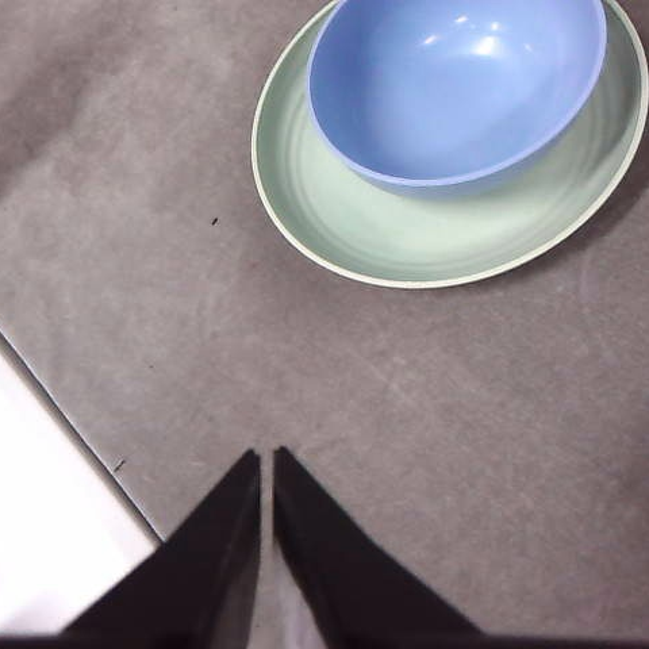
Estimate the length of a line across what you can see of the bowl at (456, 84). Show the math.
True span ≈ 12.8 cm
Edge pixels: (308, 98), (587, 98)
Apparent span = 587 − 308 = 279 px
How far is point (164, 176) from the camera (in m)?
0.404
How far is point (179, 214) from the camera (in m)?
0.390
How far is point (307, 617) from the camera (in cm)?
8.8
